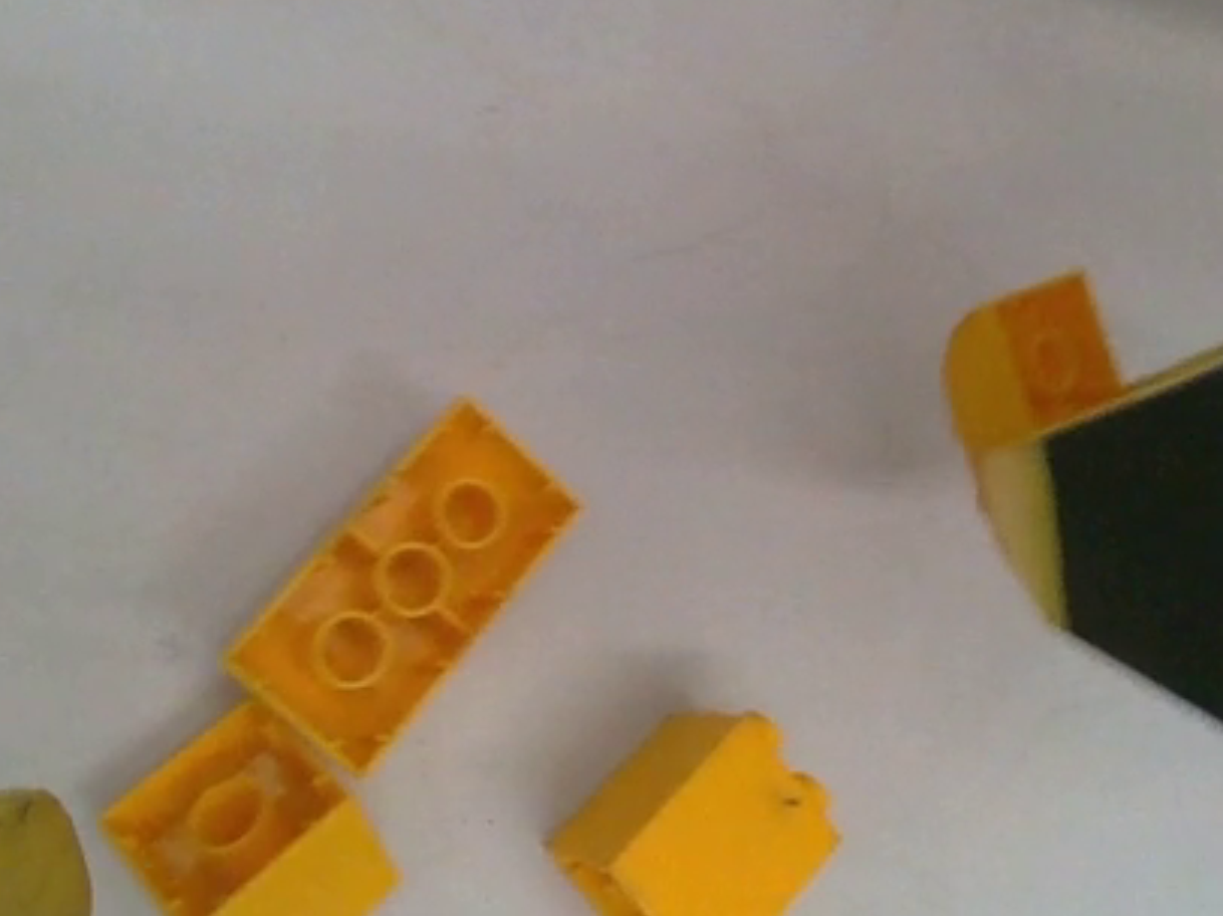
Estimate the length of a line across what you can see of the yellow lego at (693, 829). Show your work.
Actual size ≈ 4.1 cm
Edge pixels: (626, 762), (779, 915)
Size in the image = sqrt((779 - 626)^2 + (915 - 762)^2) = 216 px
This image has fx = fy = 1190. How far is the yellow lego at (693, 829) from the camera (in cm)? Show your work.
Distance = focal length * actual size / size in the image = 1190 * 4.1 / 216 = 22.6 cm
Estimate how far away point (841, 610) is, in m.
0.27
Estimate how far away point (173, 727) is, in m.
0.21
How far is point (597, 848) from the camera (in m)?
0.21
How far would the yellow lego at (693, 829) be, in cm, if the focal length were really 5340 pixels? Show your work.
Distance = focal length * actual size / size in the image = 5340 * 4.1 / 216 = 101.4 cm
